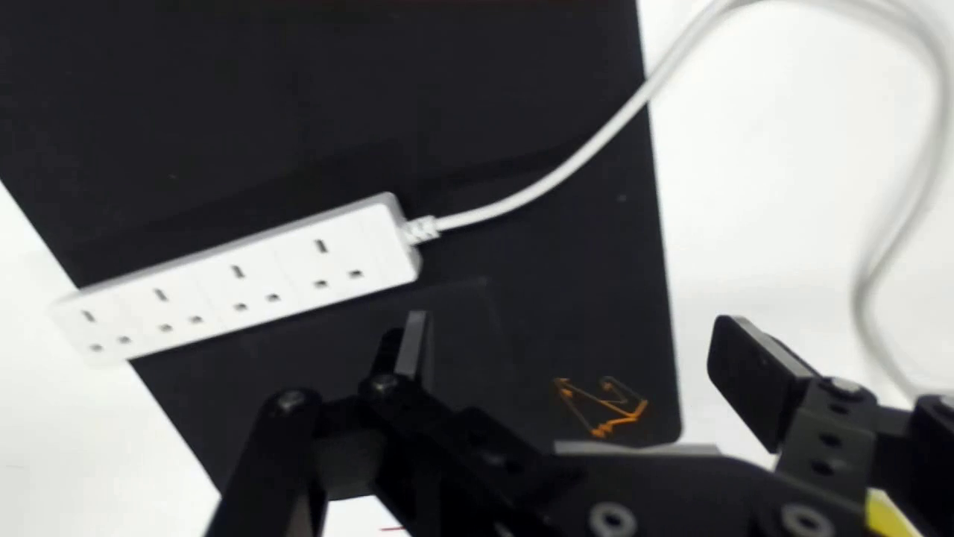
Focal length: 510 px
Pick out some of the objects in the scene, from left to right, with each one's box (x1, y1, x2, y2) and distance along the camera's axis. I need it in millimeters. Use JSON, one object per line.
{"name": "black mat", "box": [0, 0, 680, 486], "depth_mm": 288}
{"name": "white power strip", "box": [51, 192, 421, 365], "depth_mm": 285}

